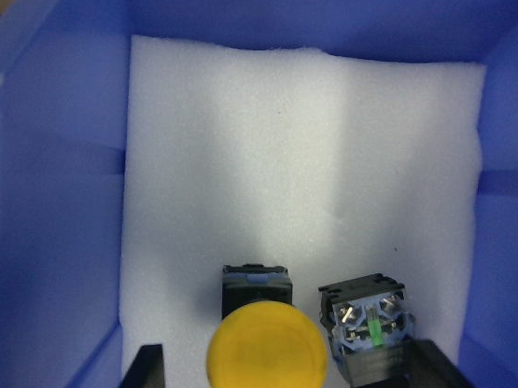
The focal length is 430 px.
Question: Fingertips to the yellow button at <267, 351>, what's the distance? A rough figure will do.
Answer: 3 centimeters

